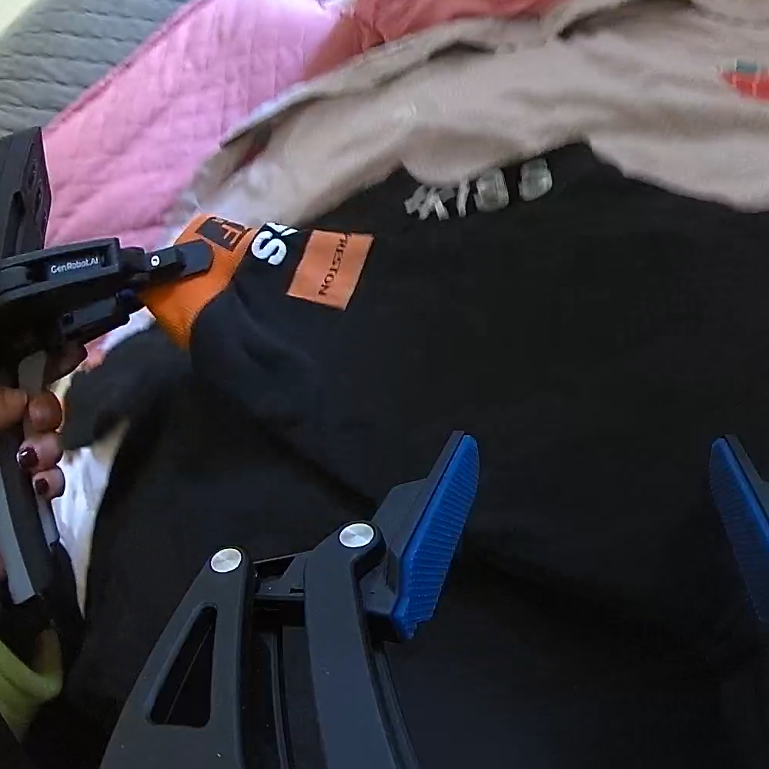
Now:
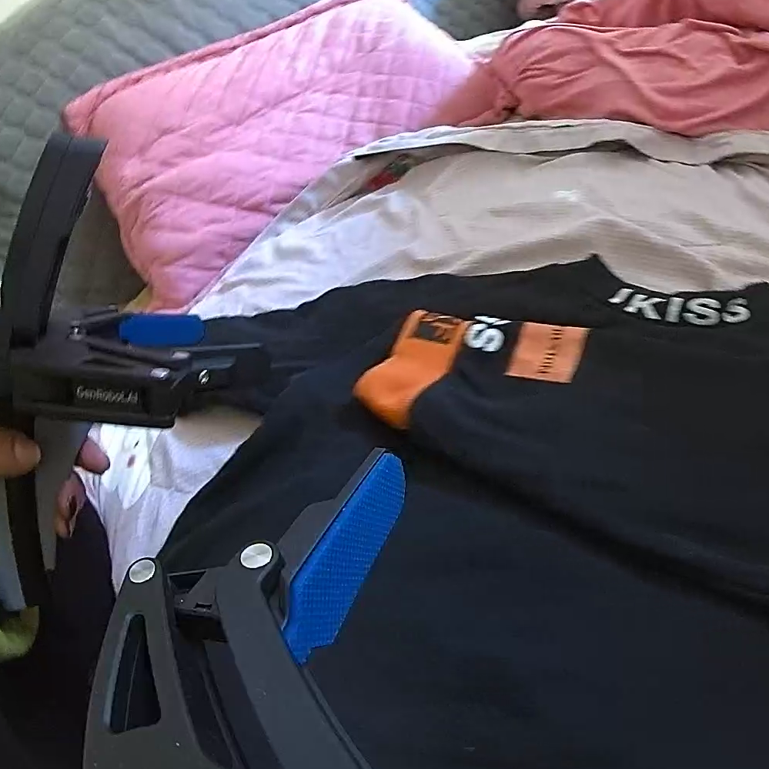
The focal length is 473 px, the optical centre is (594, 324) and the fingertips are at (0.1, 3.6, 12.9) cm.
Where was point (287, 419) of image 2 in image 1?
[148, 413]
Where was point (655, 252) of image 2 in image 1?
[470, 141]
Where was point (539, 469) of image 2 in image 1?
[296, 405]
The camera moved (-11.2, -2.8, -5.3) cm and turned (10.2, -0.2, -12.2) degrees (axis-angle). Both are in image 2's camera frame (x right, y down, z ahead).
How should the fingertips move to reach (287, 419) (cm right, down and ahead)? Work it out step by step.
Same point in image 1: (148, 413)
Lens distortion: too large to triangulate
Depth by eye: about 24.7 cm
Right of the camera: about -19.3 cm
Down from the camera: about 6.0 cm
From the fingertips = (right, down, depth) - fingertips = (-19.3, 6.0, 24.7) - (0.1, 3.6, 12.9) = (-19.4, 2.4, 11.8) cm
Is that point where the fingertips would close? no
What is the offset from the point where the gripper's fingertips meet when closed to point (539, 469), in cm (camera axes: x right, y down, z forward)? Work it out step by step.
Same point in image 1: (296, 405)
Lens distortion: too large to triangulate
Depth by eye: about 22.4 cm
Right of the camera: about -2.7 cm
Down from the camera: about 7.1 cm
From the fingertips = (right, down, depth) - fingertips = (-2.7, 7.1, 22.4) - (0.1, 3.6, 12.9) = (-2.8, 3.5, 9.5) cm
Is that point where the fingertips would close? no
